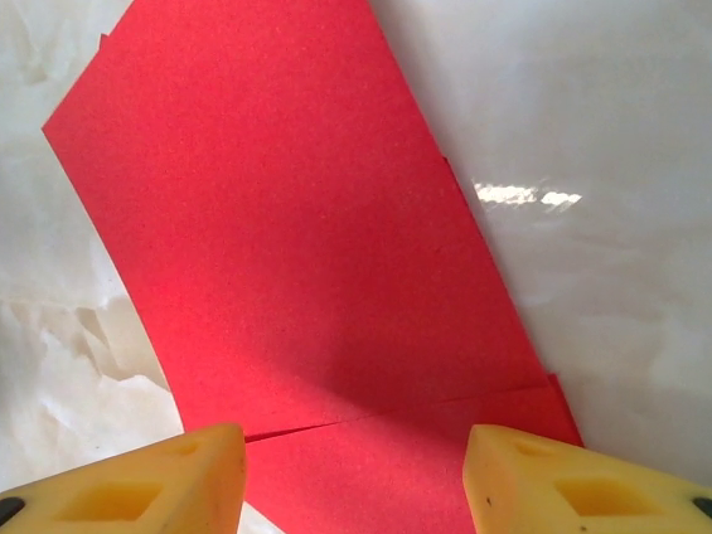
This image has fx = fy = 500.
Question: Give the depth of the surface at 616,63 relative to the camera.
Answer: The depth is 0.072 m.

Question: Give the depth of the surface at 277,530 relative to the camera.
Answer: The depth is 0.122 m.

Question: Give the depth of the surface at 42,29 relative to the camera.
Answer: The depth is 0.129 m.

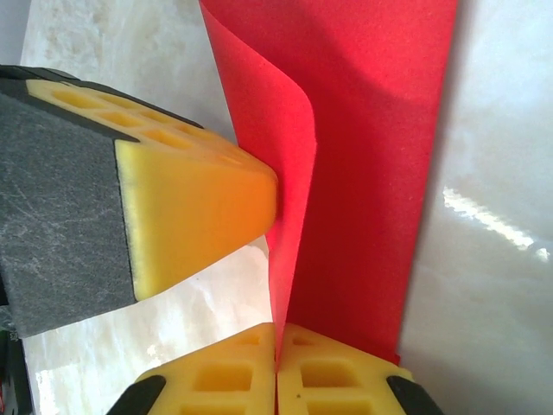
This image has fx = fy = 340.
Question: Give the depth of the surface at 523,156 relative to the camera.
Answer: The depth is 0.063 m.

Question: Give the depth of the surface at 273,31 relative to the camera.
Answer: The depth is 0.101 m.

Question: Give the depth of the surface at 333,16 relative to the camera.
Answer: The depth is 0.088 m.

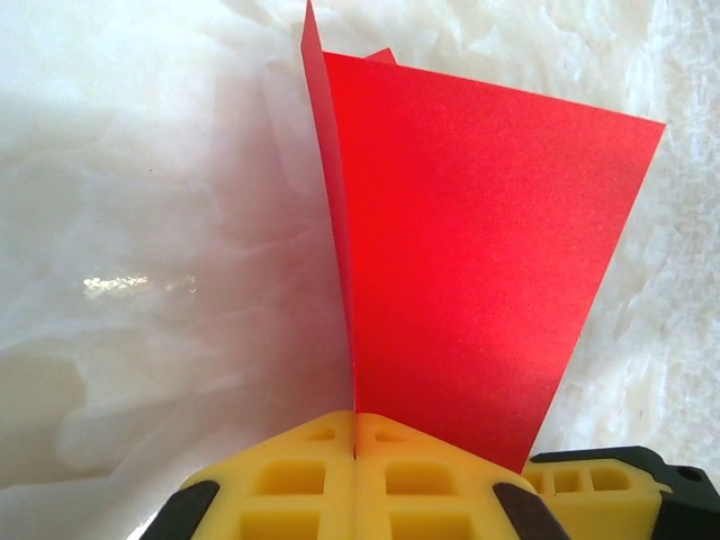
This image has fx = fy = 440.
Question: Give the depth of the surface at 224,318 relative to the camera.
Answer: The depth is 0.102 m.

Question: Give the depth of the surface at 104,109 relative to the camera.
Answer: The depth is 0.085 m.

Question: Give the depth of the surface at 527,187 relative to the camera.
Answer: The depth is 0.106 m.

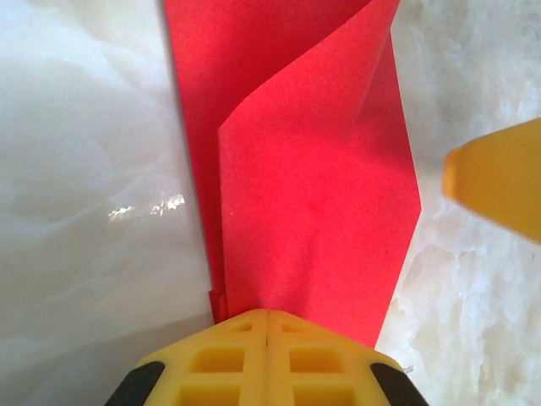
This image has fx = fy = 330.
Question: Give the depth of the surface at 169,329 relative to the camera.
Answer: The depth is 0.082 m.

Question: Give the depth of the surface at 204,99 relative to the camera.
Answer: The depth is 0.086 m.

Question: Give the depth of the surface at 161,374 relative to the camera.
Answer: The depth is 0.061 m.

